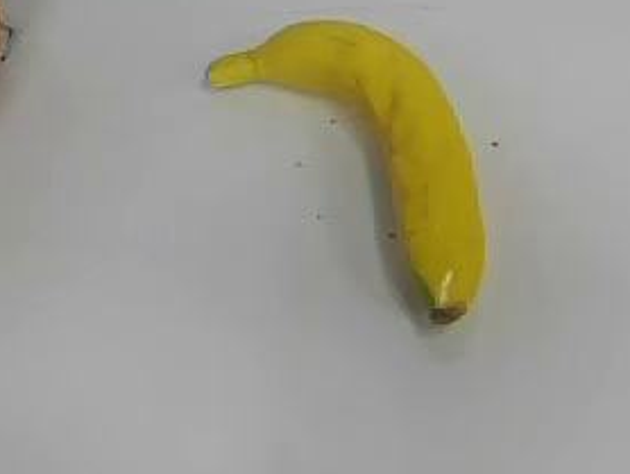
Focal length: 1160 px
Query: Which one is deeper in the image, the surface at <508, 53> or the surface at <311, 398>?
A. the surface at <311, 398>
B. the surface at <508, 53>
Result: B
Query: Verify: the surface at <80, 286> has smaller depth from the camera than the surface at <592, 17>.
A. Yes
B. No
Result: A
Query: At what distance from the camera does the surface at <499, 255> appear?
A. 0.873 meters
B. 0.458 meters
Result: B
Query: 0.23 meters: is the surface at <55, 277> farther than that from the camera?
A. No
B. Yes
Result: B
Query: What's the depth to the surface at <69, 234>?
A. 0.491 meters
B. 0.179 meters
C. 0.297 meters
Result: A
Query: Roughly how far is the surface at <69, 234> from the surface at <55, 277> in the actual scene?
A. 0.013 meters
B. 0.024 meters
Result: B
